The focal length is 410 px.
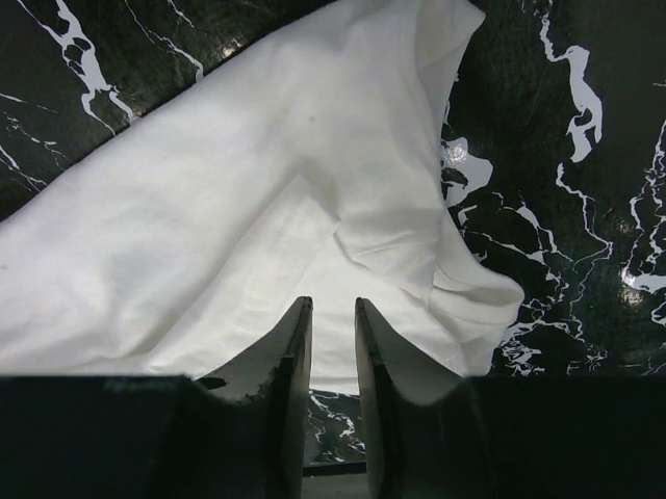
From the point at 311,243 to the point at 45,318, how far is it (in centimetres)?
22.6

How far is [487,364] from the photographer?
284 millimetres

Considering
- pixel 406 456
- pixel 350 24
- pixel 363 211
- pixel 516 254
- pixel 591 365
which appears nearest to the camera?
pixel 406 456

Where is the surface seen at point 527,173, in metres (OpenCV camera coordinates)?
(0.088, -0.038, 0.188)

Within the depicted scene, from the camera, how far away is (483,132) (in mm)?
175

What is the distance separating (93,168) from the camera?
19.7 centimetres

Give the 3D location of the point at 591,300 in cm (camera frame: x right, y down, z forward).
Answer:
(15.6, 2.9, 24.7)

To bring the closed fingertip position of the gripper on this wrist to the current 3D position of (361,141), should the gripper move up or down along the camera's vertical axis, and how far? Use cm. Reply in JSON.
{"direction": "up", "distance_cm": 6.7}

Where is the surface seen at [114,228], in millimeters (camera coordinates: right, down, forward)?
(-123, -14, 223)

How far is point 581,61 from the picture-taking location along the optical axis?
15.2 centimetres

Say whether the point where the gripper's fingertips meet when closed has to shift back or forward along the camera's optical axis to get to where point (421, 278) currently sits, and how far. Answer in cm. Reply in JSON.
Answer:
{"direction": "forward", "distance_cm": 6.0}

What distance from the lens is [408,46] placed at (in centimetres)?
14.0

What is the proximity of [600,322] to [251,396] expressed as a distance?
0.890ft

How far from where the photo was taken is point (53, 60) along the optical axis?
0.168 metres

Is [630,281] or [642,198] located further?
[630,281]

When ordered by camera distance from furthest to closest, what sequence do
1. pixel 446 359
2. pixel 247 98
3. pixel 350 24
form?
pixel 446 359, pixel 247 98, pixel 350 24

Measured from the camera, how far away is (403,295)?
23.5 cm

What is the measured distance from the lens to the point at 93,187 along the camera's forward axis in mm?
204

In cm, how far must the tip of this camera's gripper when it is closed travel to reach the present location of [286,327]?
3.8

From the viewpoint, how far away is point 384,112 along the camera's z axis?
16.0 cm

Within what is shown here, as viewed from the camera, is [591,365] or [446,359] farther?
[591,365]

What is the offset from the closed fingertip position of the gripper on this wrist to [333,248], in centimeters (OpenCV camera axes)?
(0.0, -2.2, 5.7)

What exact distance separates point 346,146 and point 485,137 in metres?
0.061

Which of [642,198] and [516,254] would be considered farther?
[516,254]

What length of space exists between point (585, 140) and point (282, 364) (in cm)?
16.4

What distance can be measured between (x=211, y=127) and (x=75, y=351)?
25.6cm

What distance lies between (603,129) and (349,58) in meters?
0.112
